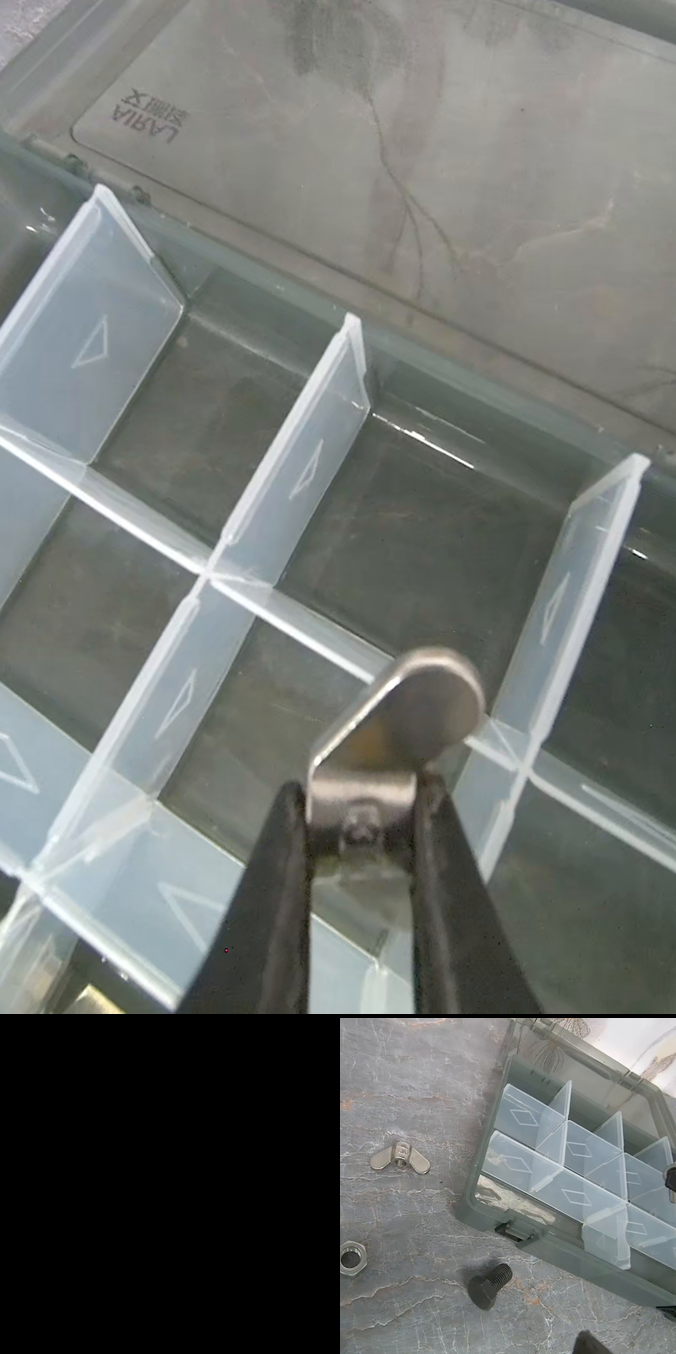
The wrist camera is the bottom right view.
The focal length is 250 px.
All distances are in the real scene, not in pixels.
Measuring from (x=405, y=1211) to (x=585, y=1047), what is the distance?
1.427 ft

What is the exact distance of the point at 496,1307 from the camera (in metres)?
0.221

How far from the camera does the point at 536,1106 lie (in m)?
0.281

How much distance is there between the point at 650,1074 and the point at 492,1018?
1.203 ft

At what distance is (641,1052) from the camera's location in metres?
0.570

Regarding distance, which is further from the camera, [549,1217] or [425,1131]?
[549,1217]

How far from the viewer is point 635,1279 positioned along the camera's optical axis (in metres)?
0.251

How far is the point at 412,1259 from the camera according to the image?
0.198 metres

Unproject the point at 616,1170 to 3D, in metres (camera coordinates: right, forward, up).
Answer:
(0.109, 0.306, 0.015)

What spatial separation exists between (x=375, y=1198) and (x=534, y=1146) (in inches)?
7.78

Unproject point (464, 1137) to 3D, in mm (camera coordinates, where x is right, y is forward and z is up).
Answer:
(-51, 284, 51)

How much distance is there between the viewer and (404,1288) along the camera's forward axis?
18.5 centimetres

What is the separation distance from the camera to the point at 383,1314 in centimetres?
16.9

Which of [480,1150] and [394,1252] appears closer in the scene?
[394,1252]

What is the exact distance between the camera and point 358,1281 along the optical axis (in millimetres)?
169

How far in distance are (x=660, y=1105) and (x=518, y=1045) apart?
280 millimetres

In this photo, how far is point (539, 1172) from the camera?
0.257 m

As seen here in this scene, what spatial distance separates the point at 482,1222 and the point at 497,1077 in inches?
8.72

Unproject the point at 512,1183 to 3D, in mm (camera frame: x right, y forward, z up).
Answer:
(2, 278, 2)

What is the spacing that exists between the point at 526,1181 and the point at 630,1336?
180 millimetres

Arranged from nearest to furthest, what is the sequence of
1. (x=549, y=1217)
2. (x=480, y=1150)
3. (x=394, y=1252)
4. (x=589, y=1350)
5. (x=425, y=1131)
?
(x=589, y=1350) → (x=394, y=1252) → (x=480, y=1150) → (x=425, y=1131) → (x=549, y=1217)

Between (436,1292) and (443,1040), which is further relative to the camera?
(443,1040)

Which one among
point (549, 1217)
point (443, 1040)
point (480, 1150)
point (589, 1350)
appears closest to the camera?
point (589, 1350)
